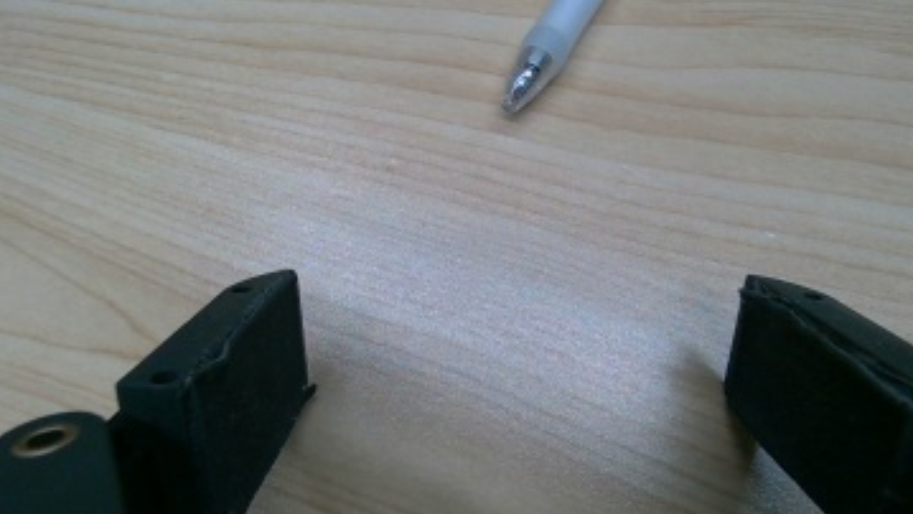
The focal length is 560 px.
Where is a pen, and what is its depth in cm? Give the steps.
Location: (550, 39)
Endpoints: (531, 30), (568, 53)
Size in the image = sqrt((568 - 531)**2 + (53 - 30)**2) = 44 px
True size ~ 1.0 cm
Depth = focal length * true size / size in the image = 560 * 1.0 / 44 = 12.7 cm
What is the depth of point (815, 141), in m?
0.129
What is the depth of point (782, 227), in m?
0.118
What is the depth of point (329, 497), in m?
0.093
